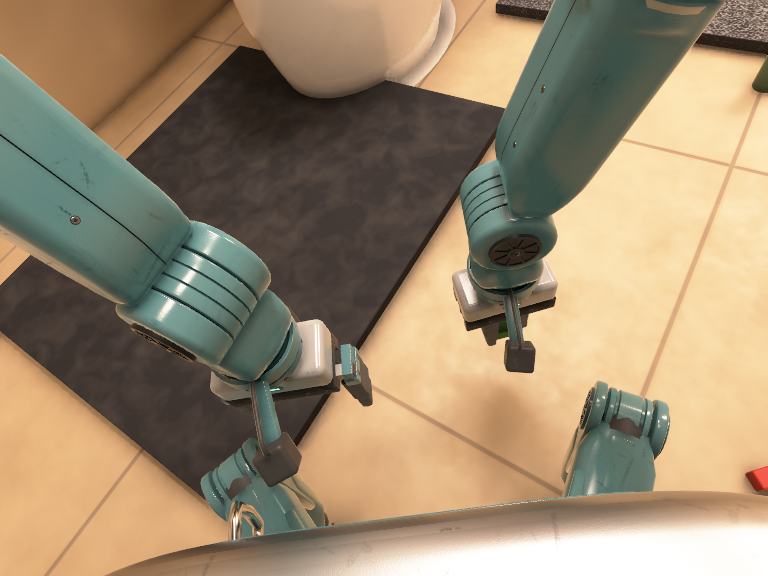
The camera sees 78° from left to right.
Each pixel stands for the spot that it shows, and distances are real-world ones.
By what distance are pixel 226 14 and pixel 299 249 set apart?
35.90 inches

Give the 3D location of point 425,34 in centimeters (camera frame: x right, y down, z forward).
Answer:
(8.9, -54.1, 100.8)

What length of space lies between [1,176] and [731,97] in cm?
105.2

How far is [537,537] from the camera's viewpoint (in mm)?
212

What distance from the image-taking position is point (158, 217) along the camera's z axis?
24.5 centimetres

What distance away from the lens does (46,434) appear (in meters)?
0.779

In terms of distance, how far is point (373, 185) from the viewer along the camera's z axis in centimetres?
86.8

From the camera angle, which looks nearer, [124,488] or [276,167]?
[124,488]

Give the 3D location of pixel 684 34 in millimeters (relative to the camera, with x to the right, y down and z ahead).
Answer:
(142, -120, 223)

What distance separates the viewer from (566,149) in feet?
0.930

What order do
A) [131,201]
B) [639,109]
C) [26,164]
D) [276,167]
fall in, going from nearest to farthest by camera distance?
[26,164], [131,201], [639,109], [276,167]

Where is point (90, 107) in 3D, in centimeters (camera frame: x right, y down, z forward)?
(-71.8, -44.1, 115.4)

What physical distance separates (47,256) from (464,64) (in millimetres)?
992

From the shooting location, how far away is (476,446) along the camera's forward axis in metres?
0.639

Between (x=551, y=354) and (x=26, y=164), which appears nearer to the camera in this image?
(x=26, y=164)

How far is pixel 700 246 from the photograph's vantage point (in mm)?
715

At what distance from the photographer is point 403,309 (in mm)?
762

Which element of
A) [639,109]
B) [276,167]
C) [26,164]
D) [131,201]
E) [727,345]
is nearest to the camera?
[26,164]

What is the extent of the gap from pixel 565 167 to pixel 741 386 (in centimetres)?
51.1

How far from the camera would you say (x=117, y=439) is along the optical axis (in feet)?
2.458

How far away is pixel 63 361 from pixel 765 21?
1.405 metres

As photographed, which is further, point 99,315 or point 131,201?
point 99,315

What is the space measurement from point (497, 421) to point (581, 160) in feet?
1.457
